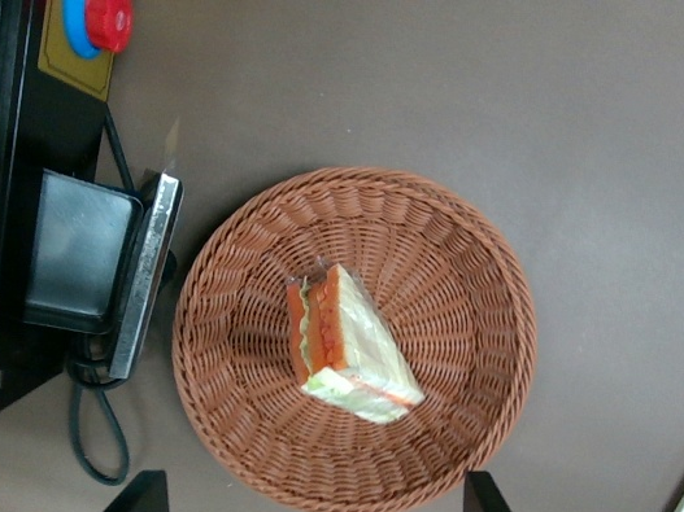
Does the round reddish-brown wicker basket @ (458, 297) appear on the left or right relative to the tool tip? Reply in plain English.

Looks like right.

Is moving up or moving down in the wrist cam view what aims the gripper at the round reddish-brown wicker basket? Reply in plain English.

Nudge it up.

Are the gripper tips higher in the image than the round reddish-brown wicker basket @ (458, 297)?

No.

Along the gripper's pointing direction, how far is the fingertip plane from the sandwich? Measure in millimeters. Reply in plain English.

175 mm from the fingertips.

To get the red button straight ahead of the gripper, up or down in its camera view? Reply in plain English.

Up from the camera's view.

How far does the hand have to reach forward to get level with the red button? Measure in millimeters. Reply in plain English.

Roughly 192 mm.

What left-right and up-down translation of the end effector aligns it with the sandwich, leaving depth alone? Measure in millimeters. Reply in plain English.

The move is 7 mm to the right and 7 mm up.

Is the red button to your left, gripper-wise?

yes

